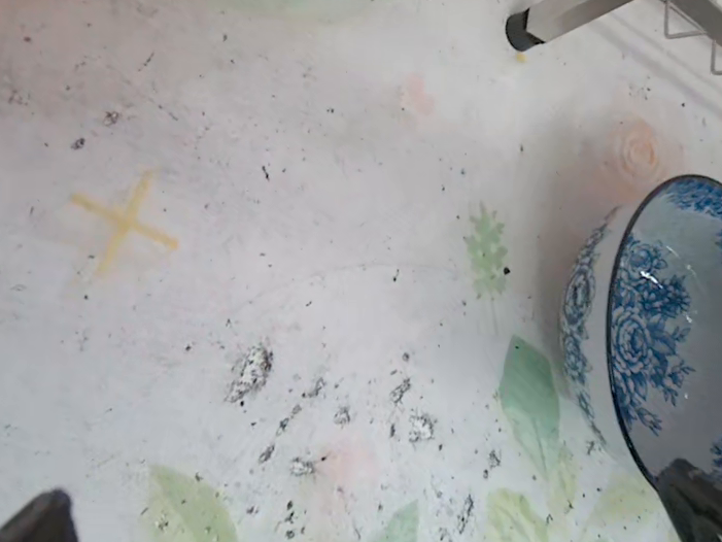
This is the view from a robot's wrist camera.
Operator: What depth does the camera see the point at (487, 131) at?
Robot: Its depth is about 29 cm.
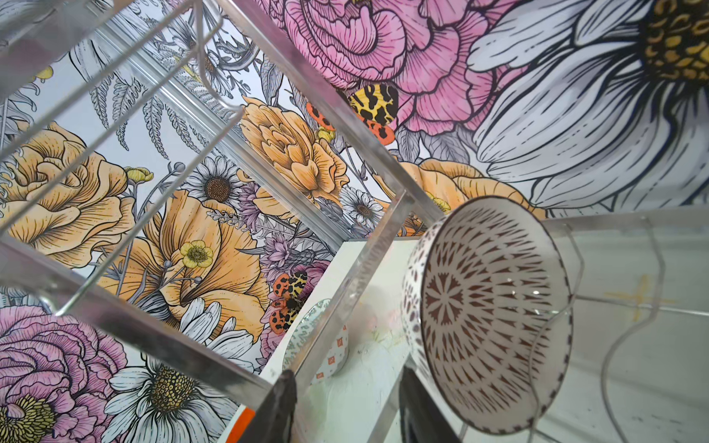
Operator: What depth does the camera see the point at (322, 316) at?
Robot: Its depth is about 16 cm.
